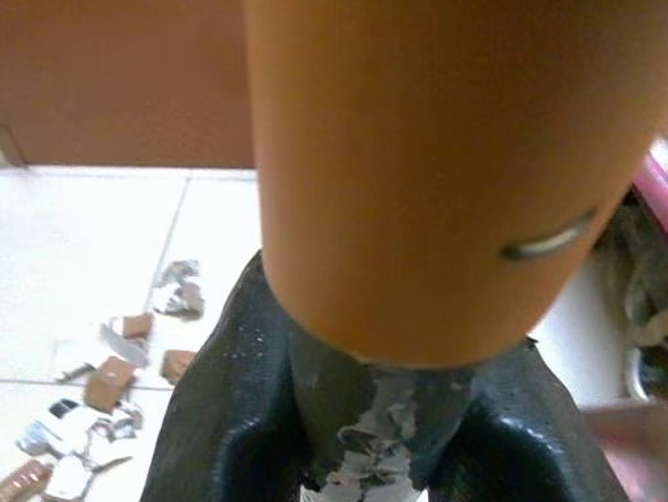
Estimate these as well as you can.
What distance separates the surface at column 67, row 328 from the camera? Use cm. 97.1 cm.
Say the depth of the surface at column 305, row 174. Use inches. 2.1 in.
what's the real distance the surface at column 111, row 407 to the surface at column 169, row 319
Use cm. 18.9 cm.
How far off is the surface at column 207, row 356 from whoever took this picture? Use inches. 2.6 in.
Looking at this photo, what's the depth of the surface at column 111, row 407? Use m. 0.862 m.
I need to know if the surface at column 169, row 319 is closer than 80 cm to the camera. No.
